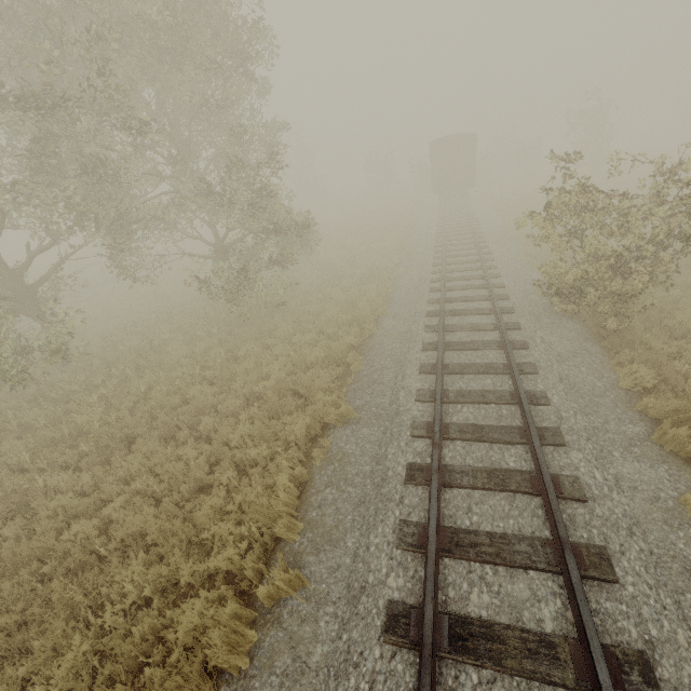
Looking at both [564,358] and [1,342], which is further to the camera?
[1,342]

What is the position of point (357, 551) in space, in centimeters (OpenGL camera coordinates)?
(17, -286, -480)

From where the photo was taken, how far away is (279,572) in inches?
177

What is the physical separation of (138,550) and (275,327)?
8.29m

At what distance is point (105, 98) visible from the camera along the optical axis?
7863 mm

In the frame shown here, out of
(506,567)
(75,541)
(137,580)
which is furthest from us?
(75,541)

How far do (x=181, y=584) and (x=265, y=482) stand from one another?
1.95 meters

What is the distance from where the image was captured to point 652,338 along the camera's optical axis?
8297 millimetres

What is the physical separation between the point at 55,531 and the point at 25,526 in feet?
4.02

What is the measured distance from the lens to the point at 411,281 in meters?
14.2

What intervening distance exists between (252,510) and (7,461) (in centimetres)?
707

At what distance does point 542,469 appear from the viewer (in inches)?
199

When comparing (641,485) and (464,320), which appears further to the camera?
(464,320)

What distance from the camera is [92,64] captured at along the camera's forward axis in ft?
24.4

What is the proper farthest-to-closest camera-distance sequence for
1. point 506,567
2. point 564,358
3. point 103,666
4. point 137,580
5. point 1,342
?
point 1,342
point 564,358
point 137,580
point 103,666
point 506,567

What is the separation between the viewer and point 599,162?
102 feet

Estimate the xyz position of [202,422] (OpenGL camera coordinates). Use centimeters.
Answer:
(-342, -184, -825)

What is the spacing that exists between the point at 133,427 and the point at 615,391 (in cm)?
1083

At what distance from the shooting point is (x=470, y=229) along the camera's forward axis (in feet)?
64.4

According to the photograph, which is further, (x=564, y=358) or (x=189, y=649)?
(x=564, y=358)

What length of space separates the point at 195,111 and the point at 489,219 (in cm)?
1769

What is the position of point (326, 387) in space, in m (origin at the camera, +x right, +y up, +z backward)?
(-0.50, -1.09, -9.05)

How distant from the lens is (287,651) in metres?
3.94
